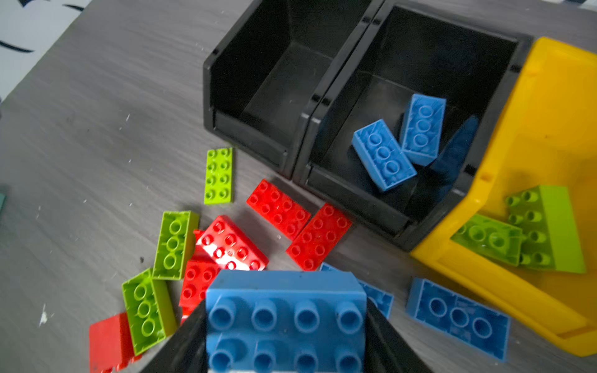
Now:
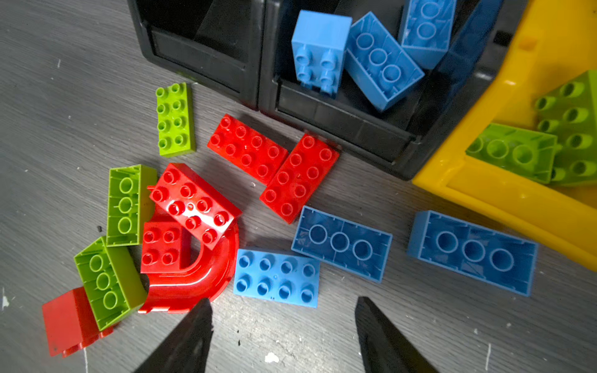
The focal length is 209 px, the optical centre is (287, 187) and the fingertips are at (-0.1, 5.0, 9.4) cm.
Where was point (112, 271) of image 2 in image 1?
[153, 301]
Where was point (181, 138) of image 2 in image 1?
[224, 192]
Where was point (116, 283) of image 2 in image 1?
[155, 312]
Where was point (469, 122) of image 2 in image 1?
[451, 219]
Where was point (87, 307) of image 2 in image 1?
[128, 332]
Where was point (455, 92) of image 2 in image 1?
[442, 196]
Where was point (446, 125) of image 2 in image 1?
[435, 217]
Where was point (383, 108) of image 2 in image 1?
[384, 190]
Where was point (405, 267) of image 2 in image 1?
[404, 325]
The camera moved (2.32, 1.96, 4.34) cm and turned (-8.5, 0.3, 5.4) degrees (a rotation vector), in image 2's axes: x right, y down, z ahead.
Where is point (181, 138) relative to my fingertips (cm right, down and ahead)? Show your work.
Match in image 1: (224, 192)
Lens distortion: small
With the camera's turn undone = (224, 192) rotated by (8.5, -0.3, -5.4) degrees = (222, 167)
Parallax in x = 222 - 181 = 41 px
Pixels from centre = 222 - 287 = -65 px
Depth = (focal length × move right - pixels from centre × move ahead) / parallax = (209 × 2.32 - (-65) × 4.34) / 41 = (484.88 - (-282.1)) / 41 = 766.98 / 41 = 18.7 cm
Right of the camera ≈ -9.5 cm
Down from the camera ≈ -4.1 cm
From the fingertips = (right, down, depth) - fingertips = (-9.5, -4.1, 18.7) - (-0.1, 5.0, 9.4) = (-9.4, -9.1, 9.3) cm
If I closed now, would that point be between the fingertips? no
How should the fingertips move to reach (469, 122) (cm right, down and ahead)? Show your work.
Match in image 1: (451, 219)
Lens distortion: small, but non-square pixels can throw off triangulation
Estimated depth ≈ 10.5 cm
Right of the camera ≈ 9.2 cm
Down from the camera ≈ -3.1 cm
From the fingertips = (right, down, depth) - fingertips = (9.2, -3.1, 10.5) - (-0.1, 5.0, 9.4) = (9.3, -8.1, 1.1) cm
If I closed now, would that point be between the fingertips? no
